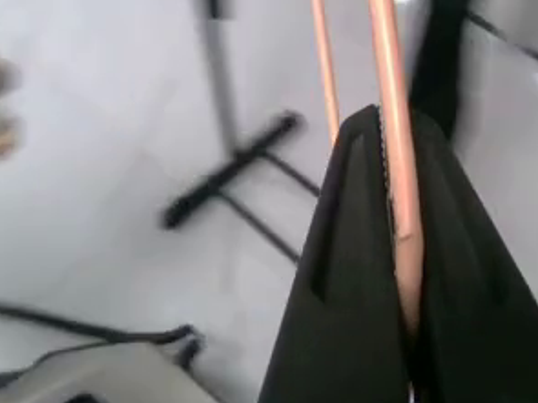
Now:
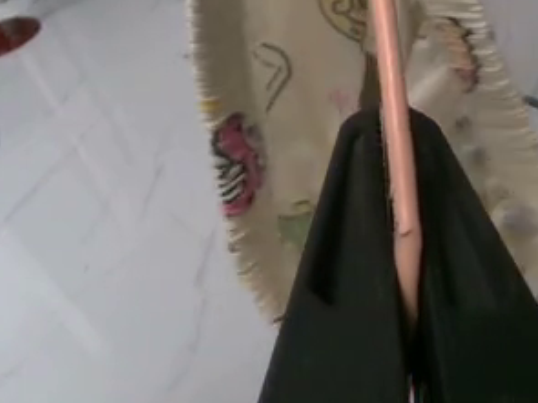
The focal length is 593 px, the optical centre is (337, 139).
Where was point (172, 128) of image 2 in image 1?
out of view
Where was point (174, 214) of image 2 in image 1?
out of view
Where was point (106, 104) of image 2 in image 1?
out of view
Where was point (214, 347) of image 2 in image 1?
[18, 138]
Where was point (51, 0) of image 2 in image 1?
out of view
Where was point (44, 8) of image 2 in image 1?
out of view
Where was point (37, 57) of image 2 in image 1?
out of view
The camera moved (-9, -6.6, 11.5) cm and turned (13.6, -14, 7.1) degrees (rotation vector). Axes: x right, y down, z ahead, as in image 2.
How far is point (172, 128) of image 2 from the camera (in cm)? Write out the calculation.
In image 1: out of view, so can't triangulate
Depth ~ 200.1 cm
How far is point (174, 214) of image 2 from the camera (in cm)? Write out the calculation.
In image 1: out of view, so can't triangulate
Depth ~ 168.6 cm
